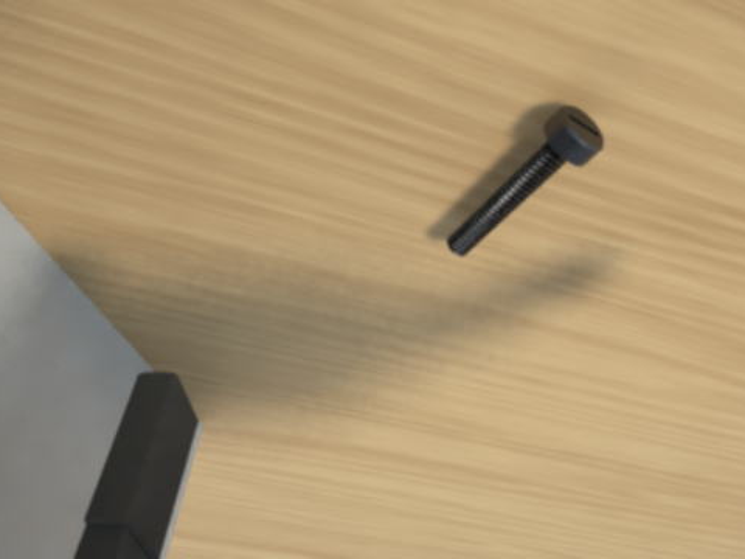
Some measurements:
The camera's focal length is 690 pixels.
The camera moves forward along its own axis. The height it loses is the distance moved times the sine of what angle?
40 deg
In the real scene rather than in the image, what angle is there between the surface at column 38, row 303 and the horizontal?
90 deg
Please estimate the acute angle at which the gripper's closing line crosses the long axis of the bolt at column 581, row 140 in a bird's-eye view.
55 deg
